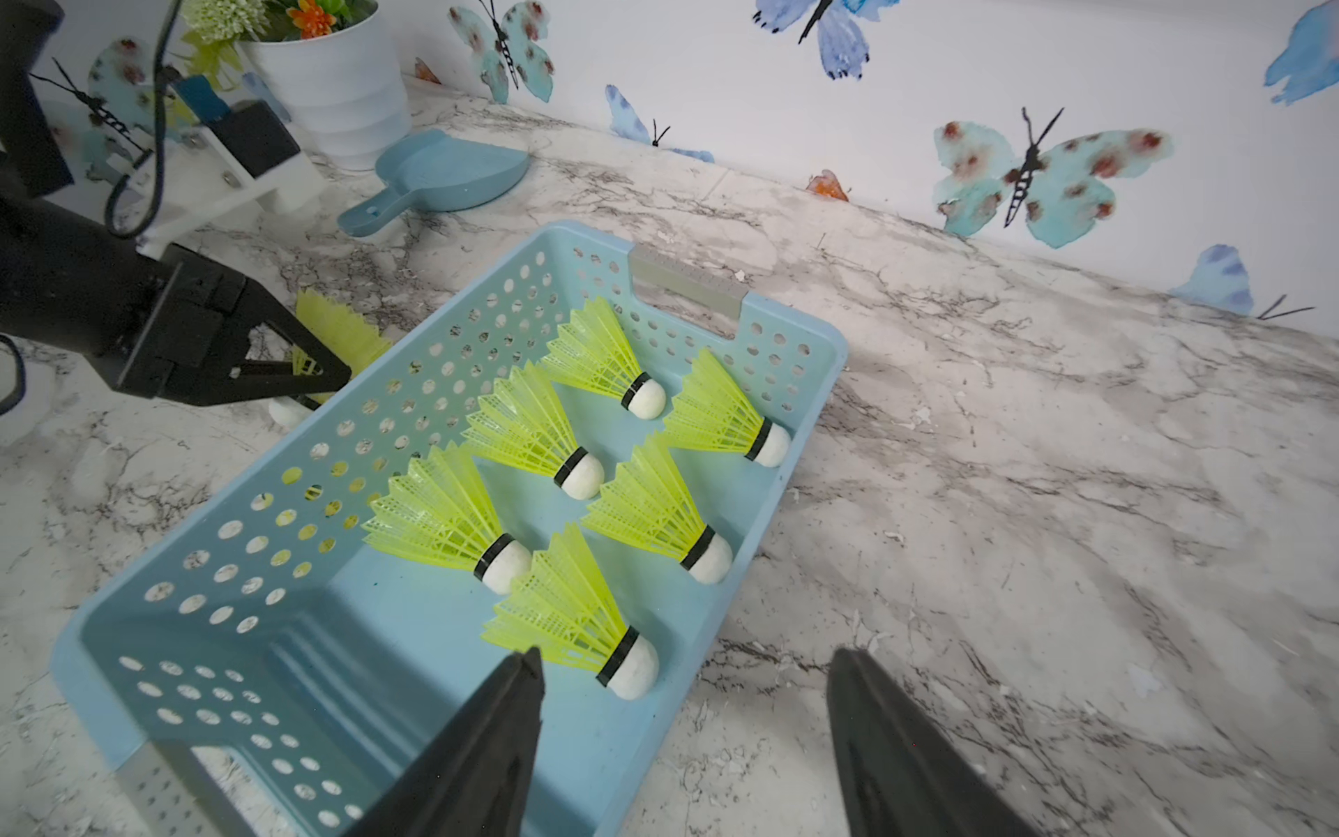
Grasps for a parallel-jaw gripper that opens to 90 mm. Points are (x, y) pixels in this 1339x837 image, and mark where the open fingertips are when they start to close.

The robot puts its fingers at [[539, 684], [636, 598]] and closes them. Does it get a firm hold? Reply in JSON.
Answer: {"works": true}

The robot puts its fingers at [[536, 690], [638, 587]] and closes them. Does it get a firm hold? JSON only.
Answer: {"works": true}

